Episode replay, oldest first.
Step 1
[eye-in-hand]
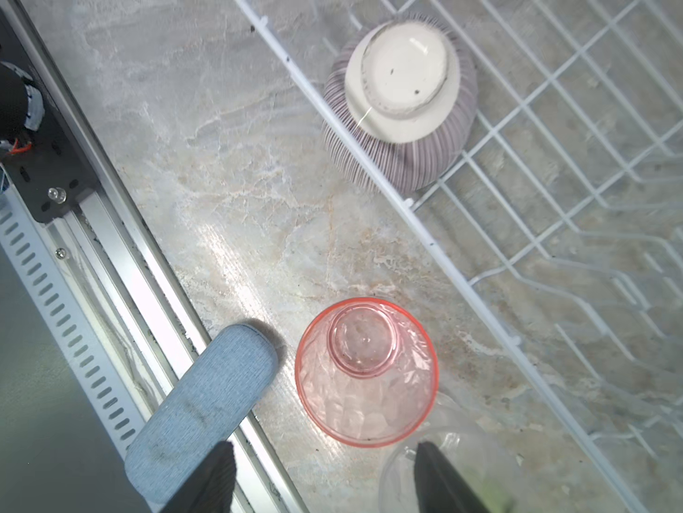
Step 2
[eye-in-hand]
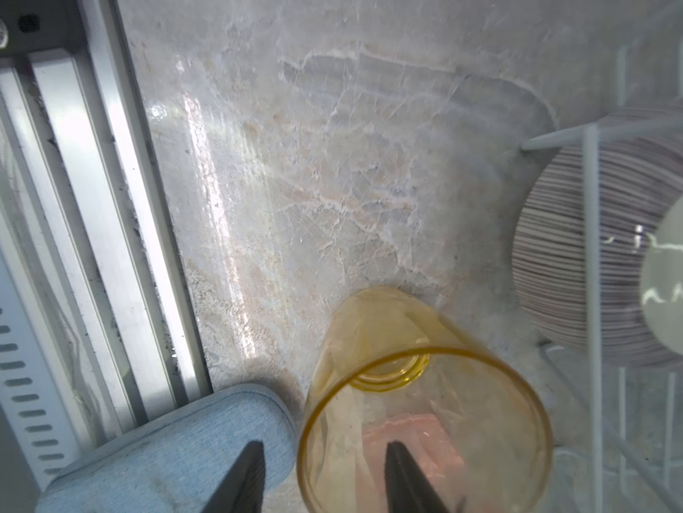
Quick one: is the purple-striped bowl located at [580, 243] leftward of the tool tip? No
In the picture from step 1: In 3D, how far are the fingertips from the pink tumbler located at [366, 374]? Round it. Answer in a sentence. The fingertips are 18 centimeters from the pink tumbler located at [366, 374].
